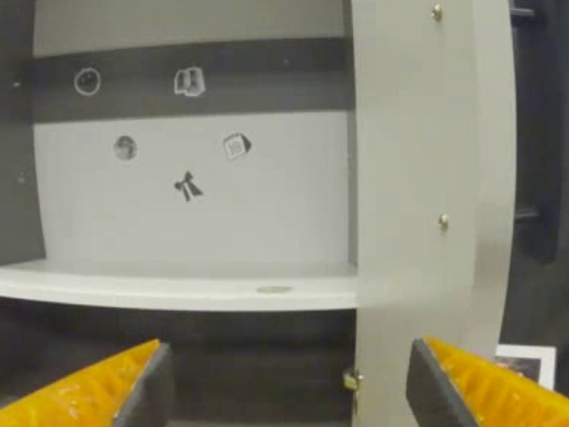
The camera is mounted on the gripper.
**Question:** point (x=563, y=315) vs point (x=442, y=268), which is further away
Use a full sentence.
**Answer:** Ranking point (x=563, y=315) and point (x=442, y=268) by depth, the farther comes out as point (x=563, y=315).

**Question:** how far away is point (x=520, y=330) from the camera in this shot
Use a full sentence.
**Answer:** The distance between the lens and point (x=520, y=330) is 966 millimetres.

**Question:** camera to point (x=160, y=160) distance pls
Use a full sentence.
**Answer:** Along the camera's viewing axis, point (x=160, y=160) is 699 millimetres out.

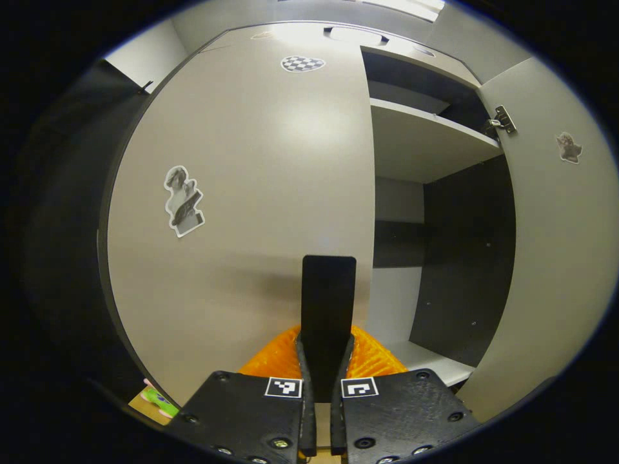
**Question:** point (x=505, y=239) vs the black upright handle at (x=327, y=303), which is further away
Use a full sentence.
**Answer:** Ranking point (x=505, y=239) and the black upright handle at (x=327, y=303) by depth, the farther comes out as point (x=505, y=239).

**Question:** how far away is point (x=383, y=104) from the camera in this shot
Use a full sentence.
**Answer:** The distance between the lens and point (x=383, y=104) is 150 millimetres.

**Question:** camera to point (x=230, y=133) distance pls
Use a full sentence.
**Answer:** Along the camera's viewing axis, point (x=230, y=133) is 137 millimetres out.

